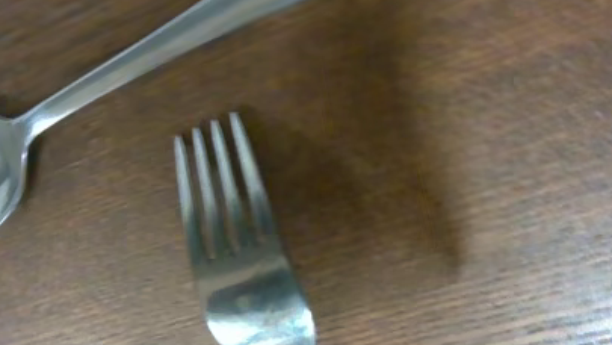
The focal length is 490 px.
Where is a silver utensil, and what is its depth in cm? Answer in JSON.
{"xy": [257, 312], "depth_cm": 11.9}
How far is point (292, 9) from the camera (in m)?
0.12
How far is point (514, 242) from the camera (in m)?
0.12
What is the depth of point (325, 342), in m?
0.14
